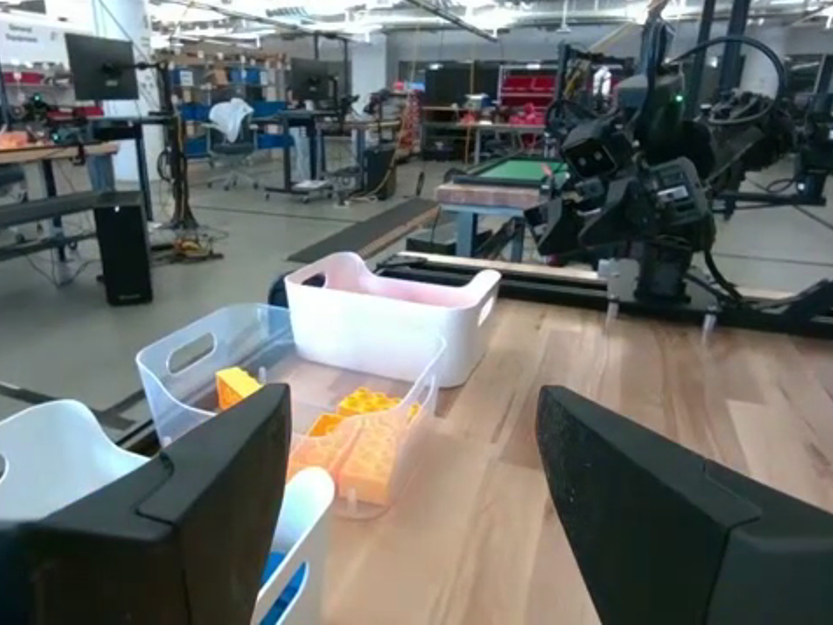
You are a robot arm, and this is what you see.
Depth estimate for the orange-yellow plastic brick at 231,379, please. about 44.8 cm
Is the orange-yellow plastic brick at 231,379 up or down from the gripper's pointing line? down
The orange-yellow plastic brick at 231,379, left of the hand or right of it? left
